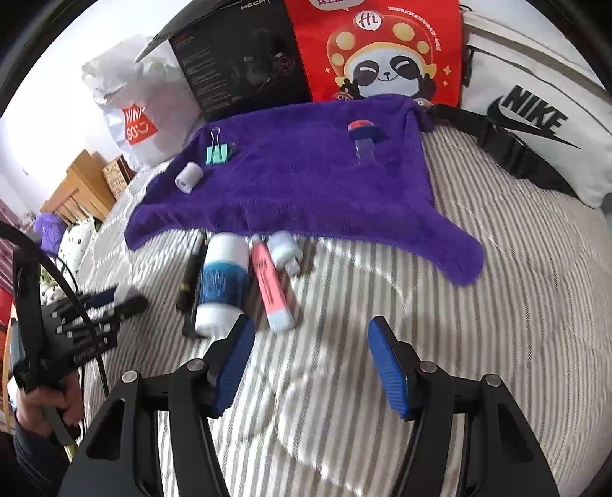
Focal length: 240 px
Please tell me whether the spot at pixel 319,401 or the spot at pixel 217,119 is farther from the camera. Reply in plain English.
The spot at pixel 217,119 is further away.
How far into the scene is the spot at pixel 340,392, counting from the camera? Measure in inches. Reply in plain English.
Looks like 5.1 inches.
The spot at pixel 415,311: less than 9 inches from camera? Reply YES or NO.
YES
What is the Euclidean distance between the spot at pixel 217,119 and the spot at pixel 497,336? Measure in inches. Reply in plain English.
Estimated: 19.7 inches.
